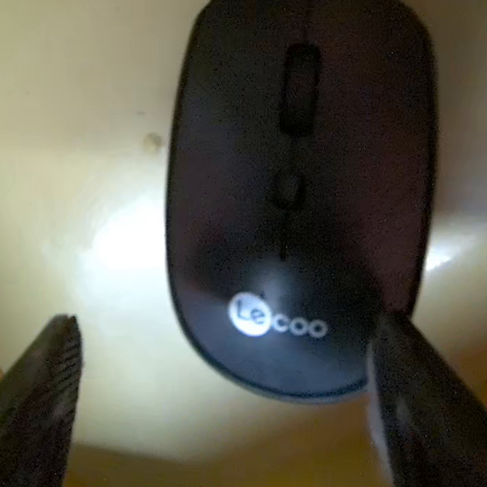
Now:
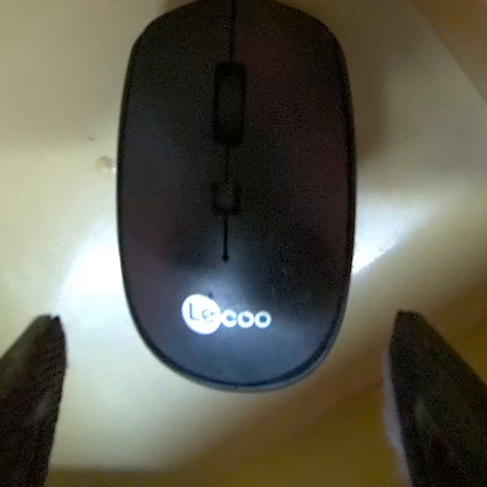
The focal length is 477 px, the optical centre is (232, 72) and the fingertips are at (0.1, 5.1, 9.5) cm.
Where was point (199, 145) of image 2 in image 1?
[262, 131]
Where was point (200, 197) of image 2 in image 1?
[259, 188]
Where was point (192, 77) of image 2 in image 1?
[260, 57]
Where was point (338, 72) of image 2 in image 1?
[425, 65]
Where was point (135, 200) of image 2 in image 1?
[186, 185]
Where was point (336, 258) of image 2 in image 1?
[405, 269]
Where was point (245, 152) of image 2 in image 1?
[313, 143]
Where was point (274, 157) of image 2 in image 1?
[345, 153]
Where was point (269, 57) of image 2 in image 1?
[348, 41]
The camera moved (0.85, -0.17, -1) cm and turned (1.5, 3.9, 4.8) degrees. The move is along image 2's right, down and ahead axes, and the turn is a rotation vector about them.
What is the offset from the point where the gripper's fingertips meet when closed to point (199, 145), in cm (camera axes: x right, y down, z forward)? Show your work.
Match in image 1: (262, 131)
Lens distortion: small
With the camera's turn undone = (262, 131) rotated by (-1.5, -3.9, -4.8) degrees = (235, 142)
Parallax in x = 235 − 199 = 36 px
Pixels from centre = 235 − 232 = 3 px
Depth = (focal length × move right − pixels from centre × move ahead) ÷ parallax = (477 × 0.85 − 3 × (-1)) ÷ 36 = (405.45 − (-3)) ÷ 36 = 408.45 ÷ 36 = 11.3 cm
Right of the camera = (x − centre x) × depth ÷ focal length = (199 − 232) × 11.3 ÷ 477 = -0.8 cm
Down from the camera = (y − centre y) × depth ÷ focal length = (145 − 72) × 11.3 ÷ 477 = 1.7 cm
Offset = (right, down, depth) − fingertips = (-0.8, 1.7, 11.3) − (0.1, 5.1, 9.5) = (-0.9, -3.4, 1.8) cm
Would the fingertips close on that exact spot? no
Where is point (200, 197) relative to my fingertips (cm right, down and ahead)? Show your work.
Match in image 1: (259, 188)
Lens distortion: small
With the camera's turn undone = (259, 188) rotated by (-1.5, -3.9, -4.8) degrees = (237, 200)
Parallax in x = 237 − 200 = 37 px
Pixels from centre = 237 − 232 = 5 px
Depth = (focal length × move right − pixels from centre × move ahead) ÷ parallax = (477 × 0.85 − 5 × (-1)) ÷ 37 = (405.45 − (-5)) ÷ 37 = 410.45 ÷ 37 = 11.1 cm
Right of the camera ≈ -0.7 cm
Down from the camera ≈ 2.7 cm
Offset = (right, down, depth) − fingertips = (-0.7, 2.7, 11.1) − (0.1, 5.1, 9.5) = (-0.8, -2.4, 1.6) cm
Would the fingertips close on that exact spot? no
